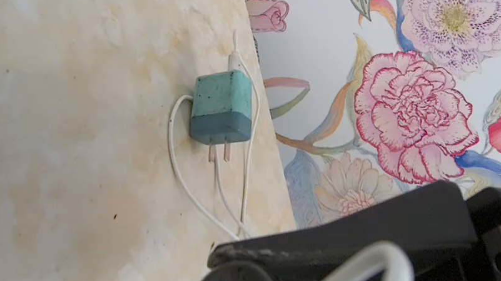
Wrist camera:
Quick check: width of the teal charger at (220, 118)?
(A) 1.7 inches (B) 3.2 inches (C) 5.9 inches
A
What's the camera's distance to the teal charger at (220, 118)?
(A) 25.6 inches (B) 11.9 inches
B
